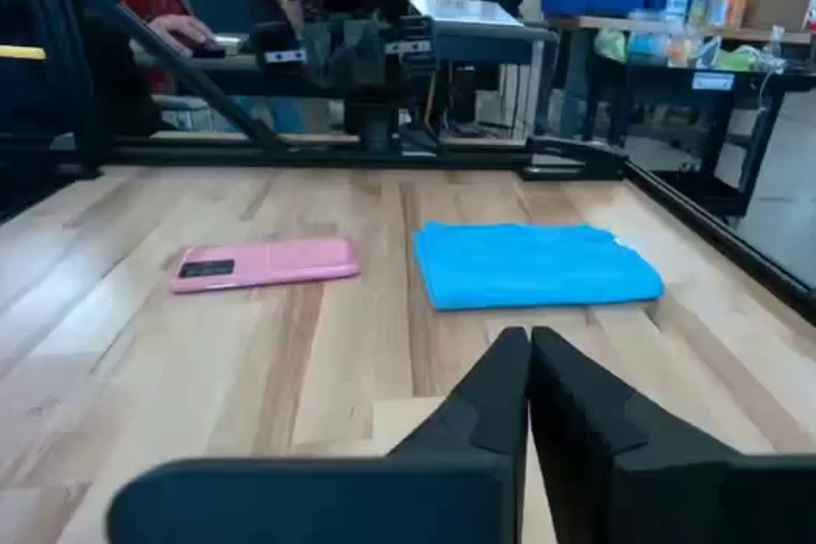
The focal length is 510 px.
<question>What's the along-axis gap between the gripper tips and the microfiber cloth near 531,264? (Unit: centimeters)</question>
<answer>Roughly 33.5 cm ahead of the tips.</answer>
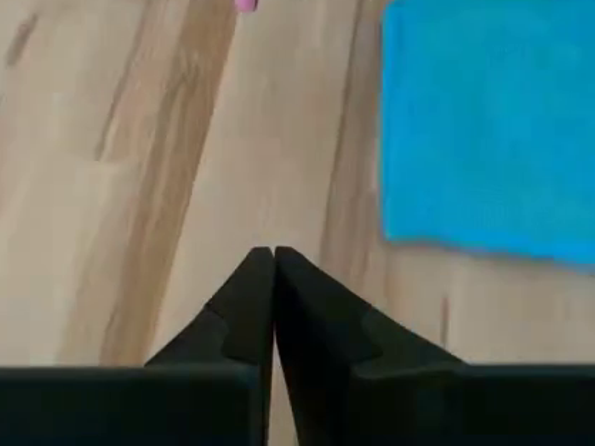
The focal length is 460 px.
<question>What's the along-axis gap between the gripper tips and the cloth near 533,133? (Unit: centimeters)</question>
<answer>Roughly 11.3 cm ahead of the tips.</answer>
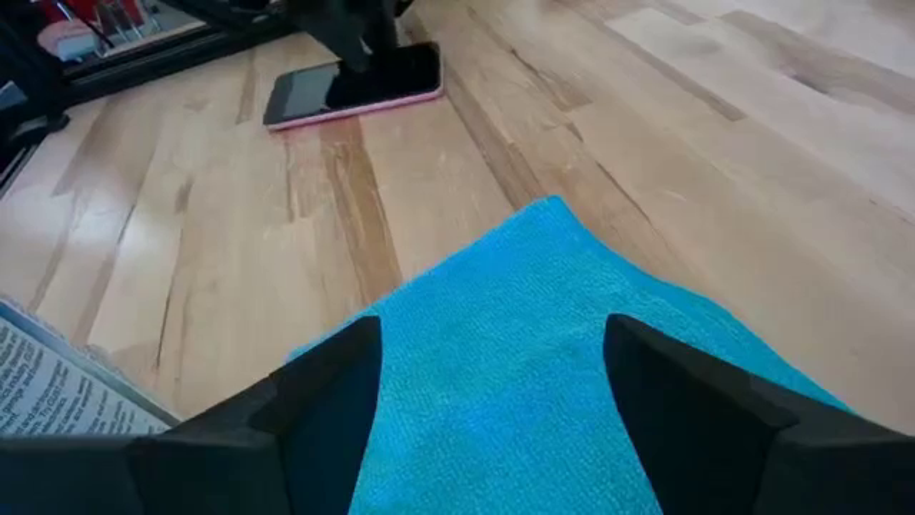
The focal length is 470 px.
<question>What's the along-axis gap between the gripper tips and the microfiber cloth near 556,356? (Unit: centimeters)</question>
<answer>Roughly 6.3 cm ahead of the tips.</answer>
